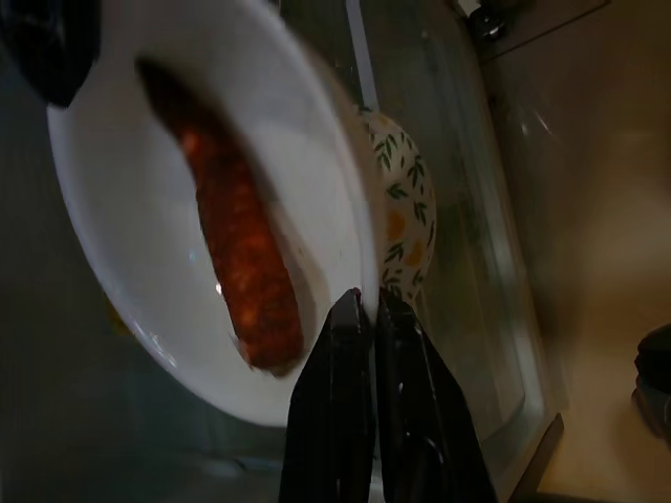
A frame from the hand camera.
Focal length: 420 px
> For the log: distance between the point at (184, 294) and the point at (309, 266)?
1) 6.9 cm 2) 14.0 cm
1
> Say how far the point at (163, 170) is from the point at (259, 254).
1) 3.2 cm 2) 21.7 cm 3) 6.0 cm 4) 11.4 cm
3
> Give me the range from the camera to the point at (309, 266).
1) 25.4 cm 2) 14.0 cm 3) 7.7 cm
2
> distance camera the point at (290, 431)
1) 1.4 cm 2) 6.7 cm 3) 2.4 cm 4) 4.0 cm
2
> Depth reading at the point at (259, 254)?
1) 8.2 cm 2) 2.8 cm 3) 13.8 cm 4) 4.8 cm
3
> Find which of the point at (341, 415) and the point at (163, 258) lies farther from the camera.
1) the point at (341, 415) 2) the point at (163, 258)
2
